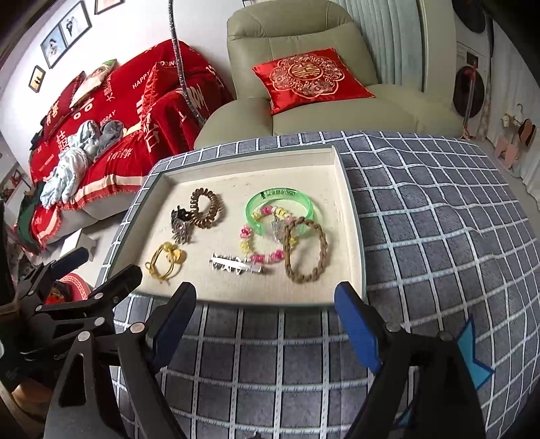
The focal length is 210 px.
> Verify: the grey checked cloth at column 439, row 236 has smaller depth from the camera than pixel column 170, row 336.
no
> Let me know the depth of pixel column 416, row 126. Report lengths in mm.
465 mm
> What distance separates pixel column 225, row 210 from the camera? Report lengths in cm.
27.0 cm
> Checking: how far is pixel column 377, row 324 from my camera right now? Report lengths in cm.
7.4 cm
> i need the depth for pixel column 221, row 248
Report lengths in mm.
234 mm
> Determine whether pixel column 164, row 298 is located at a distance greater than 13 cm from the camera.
yes
